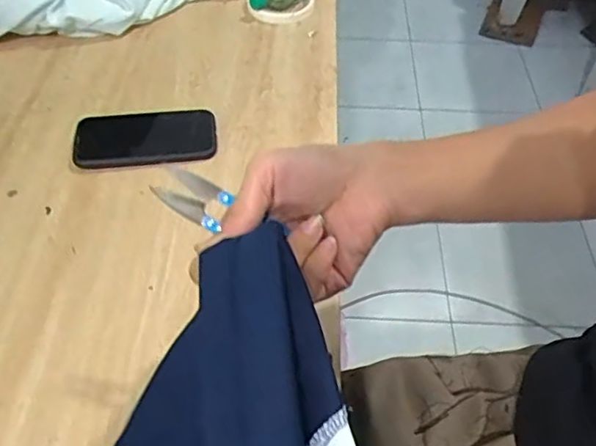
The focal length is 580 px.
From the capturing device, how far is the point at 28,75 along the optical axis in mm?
734

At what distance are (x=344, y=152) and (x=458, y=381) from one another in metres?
0.238

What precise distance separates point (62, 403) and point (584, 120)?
451 mm

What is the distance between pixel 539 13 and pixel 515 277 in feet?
4.450

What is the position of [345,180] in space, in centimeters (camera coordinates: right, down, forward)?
(3.1, -2.7, 37.8)

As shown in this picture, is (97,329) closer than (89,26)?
Yes

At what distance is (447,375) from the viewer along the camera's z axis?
498mm

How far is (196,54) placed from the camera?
756 mm

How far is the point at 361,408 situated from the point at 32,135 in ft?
1.550

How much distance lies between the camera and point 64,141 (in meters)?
0.660

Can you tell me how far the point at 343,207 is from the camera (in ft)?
1.240

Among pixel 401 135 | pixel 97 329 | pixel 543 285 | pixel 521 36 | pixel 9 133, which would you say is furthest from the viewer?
pixel 521 36

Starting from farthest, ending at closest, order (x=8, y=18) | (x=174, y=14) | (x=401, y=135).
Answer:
1. (x=401, y=135)
2. (x=174, y=14)
3. (x=8, y=18)

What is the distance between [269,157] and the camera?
14.41 inches

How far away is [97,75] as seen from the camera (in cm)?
74.0

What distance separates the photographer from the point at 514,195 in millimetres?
409

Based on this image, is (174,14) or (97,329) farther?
(174,14)

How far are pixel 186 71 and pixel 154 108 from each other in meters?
0.079

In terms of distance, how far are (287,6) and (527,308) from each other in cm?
101.3

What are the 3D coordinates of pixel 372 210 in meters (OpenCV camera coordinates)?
(0.049, -0.008, 0.383)

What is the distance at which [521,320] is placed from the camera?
1.468m

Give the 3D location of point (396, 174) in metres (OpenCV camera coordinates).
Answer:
(0.066, -0.032, 0.391)

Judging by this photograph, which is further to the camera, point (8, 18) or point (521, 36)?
point (521, 36)
